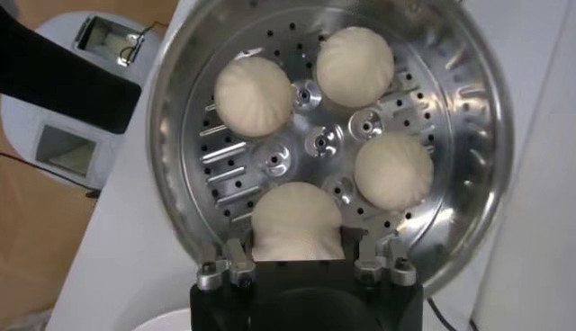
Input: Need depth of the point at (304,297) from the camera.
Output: Approx. 13 cm
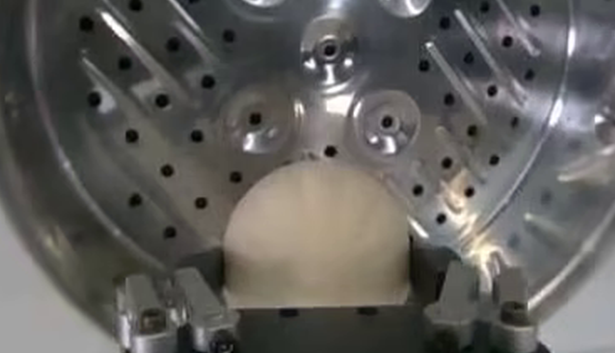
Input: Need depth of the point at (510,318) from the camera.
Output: Approx. 16 cm
